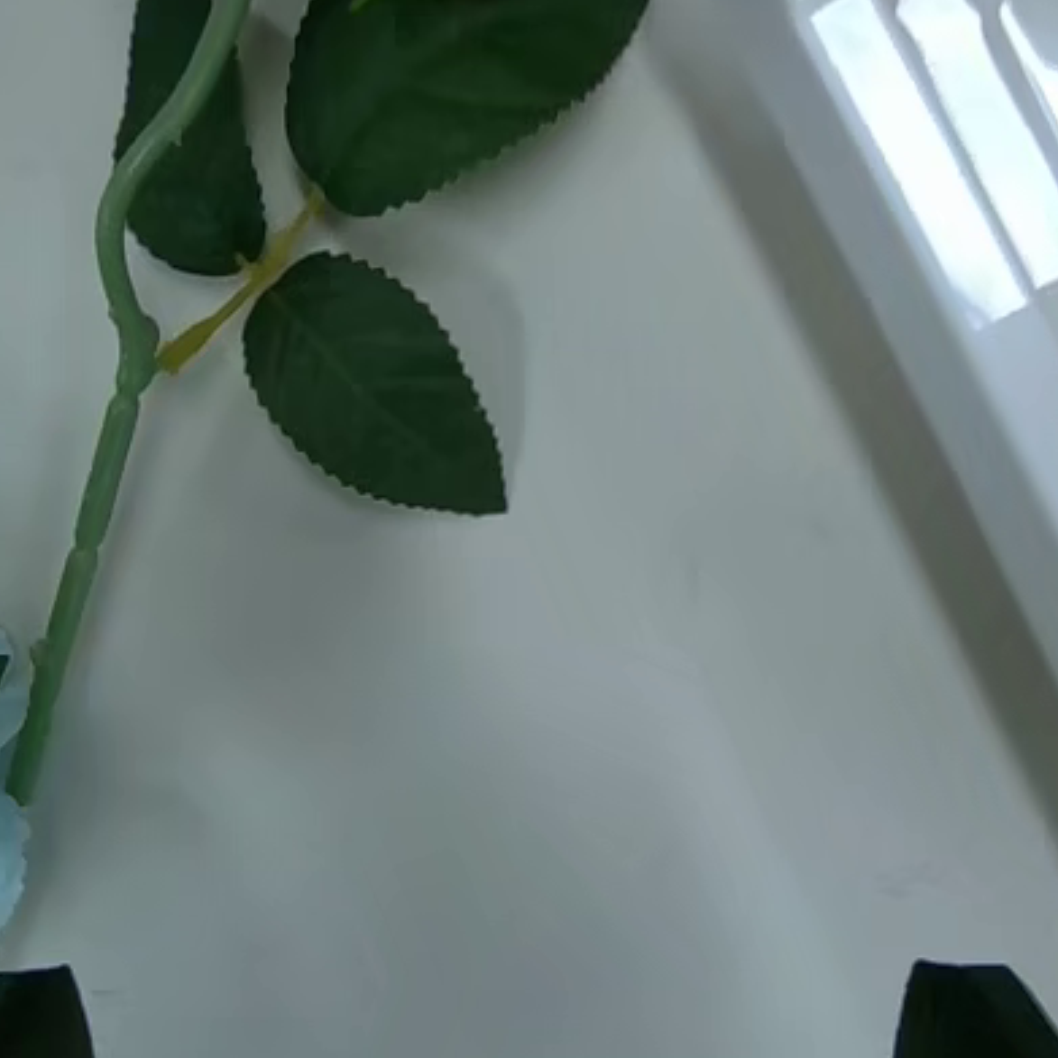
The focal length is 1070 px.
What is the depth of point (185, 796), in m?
0.211
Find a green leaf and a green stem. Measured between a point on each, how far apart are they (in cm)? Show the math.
Green leaf: pixel (353, 372), depth: about 19.1 cm
Green stem: pixel (142, 342), depth: about 19.7 cm
Gap across the image: about 4.0 cm
Depth gap = 19.7 - 19.1 = 0.6 cm
Distance = sqrt(gap across the image^2 + depth gap^2) = sqrt(4.0^2 + 0.6^2) = 4.0 cm
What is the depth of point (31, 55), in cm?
19.7
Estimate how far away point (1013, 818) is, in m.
0.187
